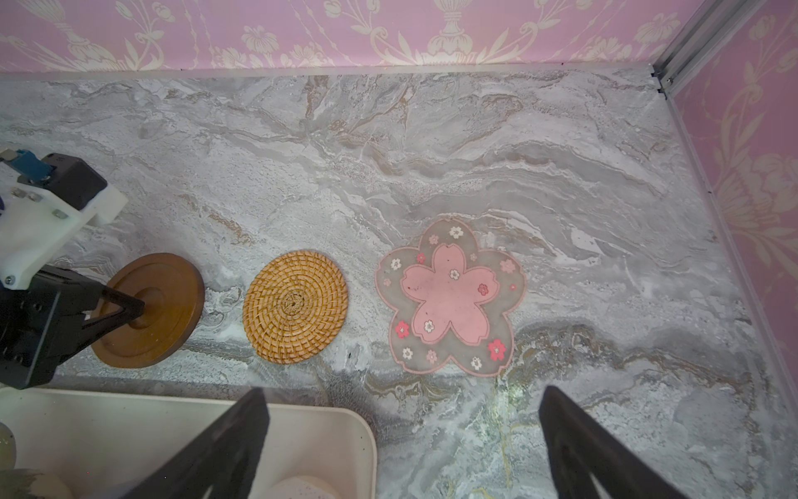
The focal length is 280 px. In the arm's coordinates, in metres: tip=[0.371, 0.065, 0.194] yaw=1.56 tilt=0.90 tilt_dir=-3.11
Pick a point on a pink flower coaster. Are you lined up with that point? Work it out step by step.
Pink flower coaster: at (453, 288)
Where the gripper would land if it went straight down: (407, 389)
Gap right in the image: about 0.048 m
Gap up in the image: about 0.088 m
Image right, in the arm's axes = (cos(yaw), sin(yaw)) = (cos(1.56), sin(1.56)) = (0.011, 1.000)
Image up, in the arm's axes = (-sin(yaw), cos(yaw)) = (-1.000, 0.011)
Move = gap right * image right + gap up * image up = 0.048 * (0.011, 1.000) + 0.088 * (-1.000, 0.011) = (-0.087, 0.049) m
New position = tip + move = (0.371, 0.065) + (-0.087, 0.049) = (0.284, 0.114) m
Distance to move = sqrt((-0.087)^2 + 0.049^2) = 0.100 m
Lined up (within 0.02 m)? 0.100 >= 0.02, so no
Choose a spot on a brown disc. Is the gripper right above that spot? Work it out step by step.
Brown disc: at (159, 277)
Where the gripper would land if it went straight down: (407, 389)
Gap right in the image: about -0.264 m
Gap up in the image: about 0.102 m
Image right, in the arm's axes = (cos(yaw), sin(yaw)) = (cos(1.56), sin(1.56)) = (0.011, 1.000)
Image up, in the arm's axes = (-sin(yaw), cos(yaw)) = (-1.000, 0.011)
Move = gap right * image right + gap up * image up = -0.264 * (0.011, 1.000) + 0.102 * (-1.000, 0.011) = (-0.105, -0.263) m
New position = tip + move = (0.371, 0.065) + (-0.105, -0.263) = (0.266, -0.198) m
Distance to move = sqrt((-0.105)^2 + (-0.263)^2) = 0.283 m
Lined up (within 0.02 m)? 0.283 >= 0.02, so no
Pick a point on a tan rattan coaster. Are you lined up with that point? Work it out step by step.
Tan rattan coaster: at (297, 297)
Where the gripper would land if it went straight down: (407, 389)
Gap right in the image: about -0.113 m
Gap up in the image: about 0.081 m
Image right, in the arm's axes = (cos(yaw), sin(yaw)) = (cos(1.56), sin(1.56)) = (0.011, 1.000)
Image up, in the arm's axes = (-sin(yaw), cos(yaw)) = (-1.000, 0.011)
Move = gap right * image right + gap up * image up = -0.113 * (0.011, 1.000) + 0.081 * (-1.000, 0.011) = (-0.082, -0.112) m
New position = tip + move = (0.371, 0.065) + (-0.082, -0.112) = (0.289, -0.047) m
Distance to move = sqrt((-0.082)^2 + (-0.112)^2) = 0.139 m
Lined up (within 0.02 m)? 0.139 >= 0.02, so no
